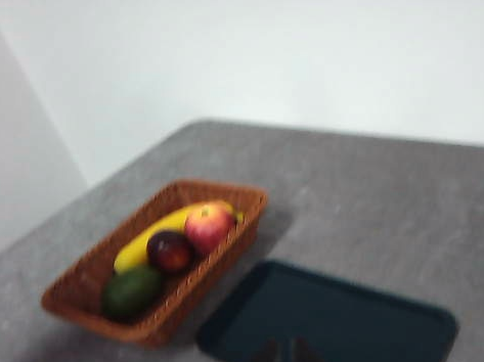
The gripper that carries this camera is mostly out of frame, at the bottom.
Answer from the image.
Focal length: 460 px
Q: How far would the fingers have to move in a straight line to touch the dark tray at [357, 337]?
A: ~39.8 centimetres
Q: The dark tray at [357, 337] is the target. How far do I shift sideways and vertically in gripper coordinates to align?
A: right by 8.1 centimetres, down by 20.8 centimetres
